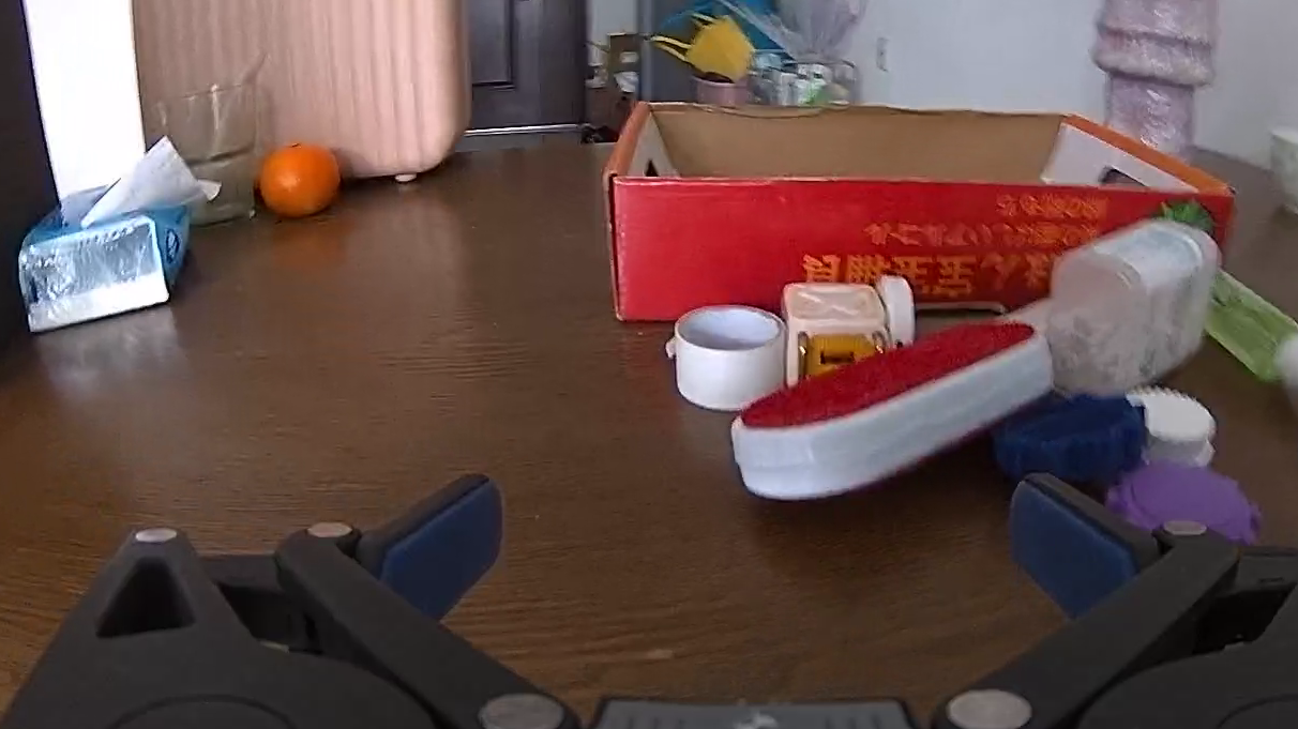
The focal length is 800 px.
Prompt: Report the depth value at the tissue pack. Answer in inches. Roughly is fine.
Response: 14 in.

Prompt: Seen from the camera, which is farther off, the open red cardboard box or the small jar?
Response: The open red cardboard box.

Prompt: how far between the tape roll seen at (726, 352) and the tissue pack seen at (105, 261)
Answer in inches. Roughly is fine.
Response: 15 in.

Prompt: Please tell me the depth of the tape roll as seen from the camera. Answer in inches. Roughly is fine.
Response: 12 in.

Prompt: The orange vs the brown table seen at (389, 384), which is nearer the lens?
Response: The brown table.

